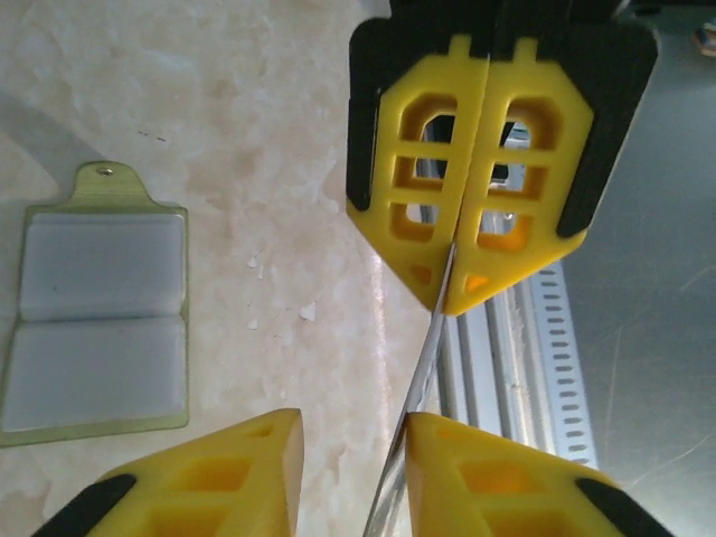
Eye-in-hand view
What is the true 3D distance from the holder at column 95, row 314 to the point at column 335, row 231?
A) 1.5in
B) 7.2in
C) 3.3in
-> B)
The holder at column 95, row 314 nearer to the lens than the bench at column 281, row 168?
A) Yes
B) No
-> A)
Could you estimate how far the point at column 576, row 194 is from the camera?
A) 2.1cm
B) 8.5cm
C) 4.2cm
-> B)
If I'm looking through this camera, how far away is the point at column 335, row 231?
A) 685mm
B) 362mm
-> B)
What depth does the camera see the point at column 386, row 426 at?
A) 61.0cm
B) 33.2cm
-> B)
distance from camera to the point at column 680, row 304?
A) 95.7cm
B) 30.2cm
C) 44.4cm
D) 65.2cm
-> C)
